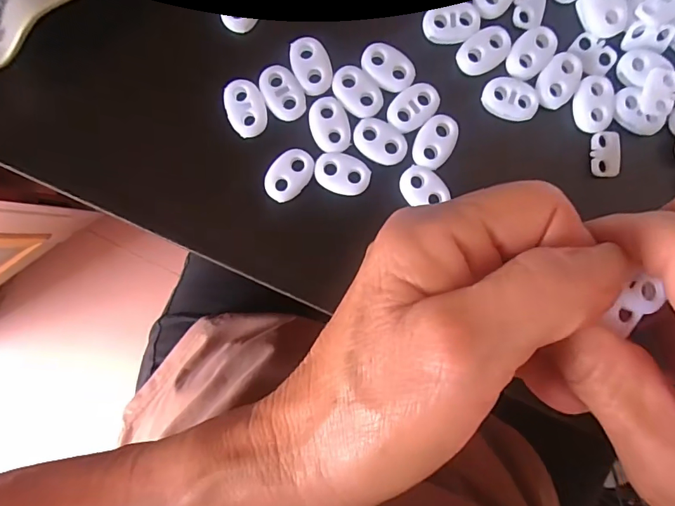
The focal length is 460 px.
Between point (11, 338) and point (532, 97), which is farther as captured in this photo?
point (11, 338)

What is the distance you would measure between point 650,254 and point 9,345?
4.091 feet

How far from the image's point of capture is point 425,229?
124 mm

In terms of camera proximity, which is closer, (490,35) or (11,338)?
(490,35)

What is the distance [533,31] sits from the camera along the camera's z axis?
0.184 meters

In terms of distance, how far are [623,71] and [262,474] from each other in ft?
0.663

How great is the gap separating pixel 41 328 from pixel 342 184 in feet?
3.740

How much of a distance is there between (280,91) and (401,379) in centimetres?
12.5

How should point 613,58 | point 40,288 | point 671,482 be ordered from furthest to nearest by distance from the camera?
point 40,288
point 613,58
point 671,482

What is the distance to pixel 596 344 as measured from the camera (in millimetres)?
125

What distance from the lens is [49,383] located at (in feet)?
3.704

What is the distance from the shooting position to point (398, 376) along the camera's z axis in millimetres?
108

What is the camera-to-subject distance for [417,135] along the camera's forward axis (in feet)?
0.608

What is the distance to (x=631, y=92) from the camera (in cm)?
18.4

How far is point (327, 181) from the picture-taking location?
184mm

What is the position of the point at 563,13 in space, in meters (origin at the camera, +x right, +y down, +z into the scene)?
(0.093, -0.099, 0.189)

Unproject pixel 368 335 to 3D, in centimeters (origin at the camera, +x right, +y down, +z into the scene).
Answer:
(0.8, 2.1, 11.8)

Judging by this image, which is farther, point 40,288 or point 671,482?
point 40,288

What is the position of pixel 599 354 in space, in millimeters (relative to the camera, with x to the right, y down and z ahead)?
(72, 28, 124)

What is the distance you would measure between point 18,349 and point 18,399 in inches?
5.43

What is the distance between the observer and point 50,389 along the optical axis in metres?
1.135

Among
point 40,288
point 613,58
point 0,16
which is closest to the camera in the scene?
point 0,16

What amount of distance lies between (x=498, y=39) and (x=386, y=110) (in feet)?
0.176
